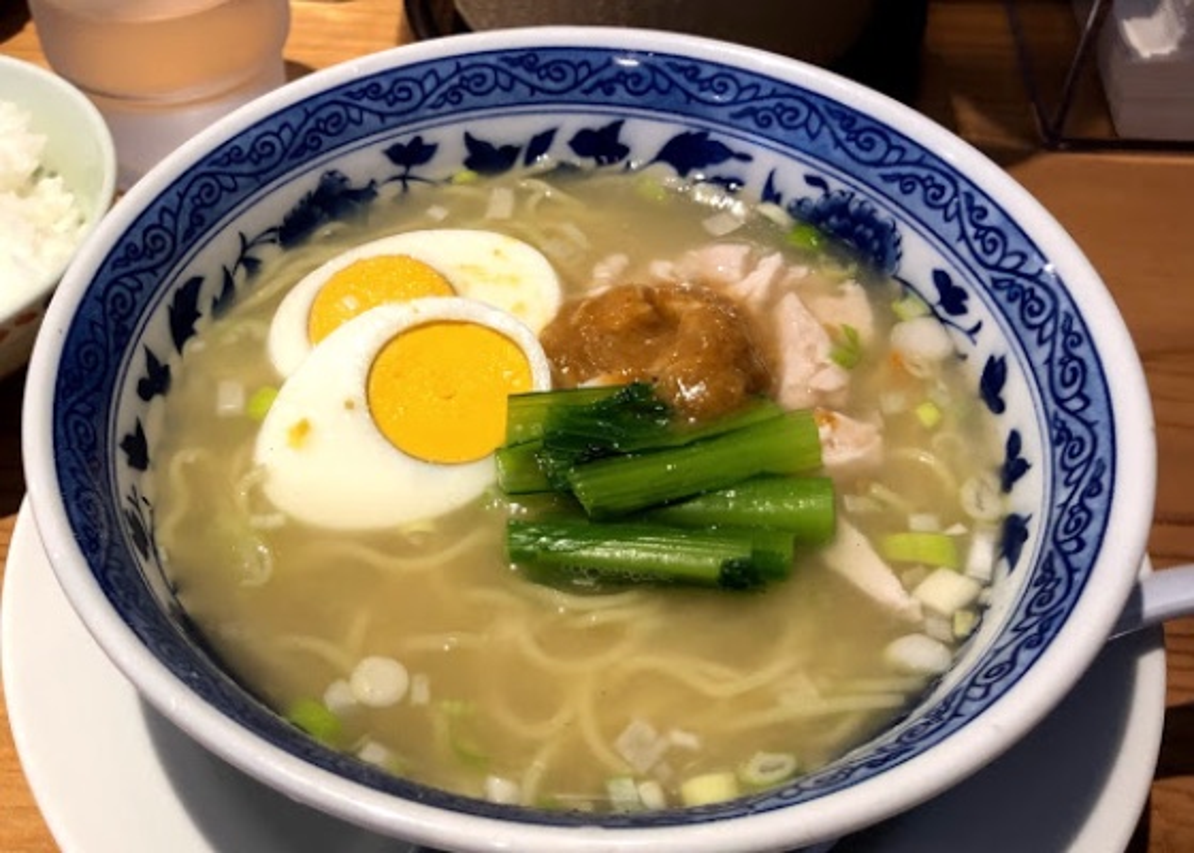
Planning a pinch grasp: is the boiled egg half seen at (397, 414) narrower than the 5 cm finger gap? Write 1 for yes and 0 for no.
1
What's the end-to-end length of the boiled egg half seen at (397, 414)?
5.5 cm
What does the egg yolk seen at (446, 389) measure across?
2.9 cm
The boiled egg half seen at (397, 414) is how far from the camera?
34.0 cm
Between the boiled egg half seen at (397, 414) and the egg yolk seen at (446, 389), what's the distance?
1.0 cm
